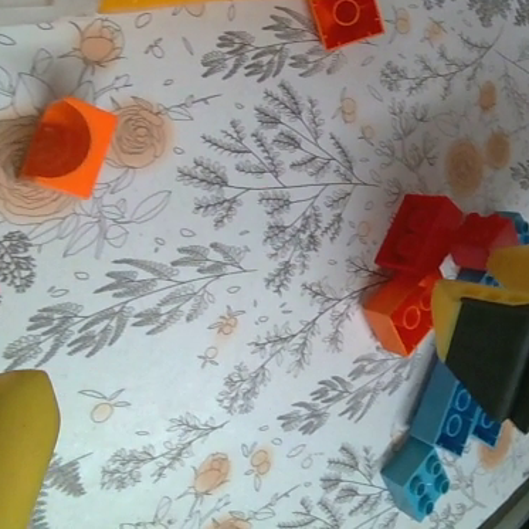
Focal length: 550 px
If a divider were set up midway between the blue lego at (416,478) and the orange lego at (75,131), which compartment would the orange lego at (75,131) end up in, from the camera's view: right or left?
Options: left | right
left
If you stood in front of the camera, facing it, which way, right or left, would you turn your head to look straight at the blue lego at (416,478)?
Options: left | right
left
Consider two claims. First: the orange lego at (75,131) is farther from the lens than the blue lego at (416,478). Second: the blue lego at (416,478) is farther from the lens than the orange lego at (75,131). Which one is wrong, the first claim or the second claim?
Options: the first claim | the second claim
the first claim
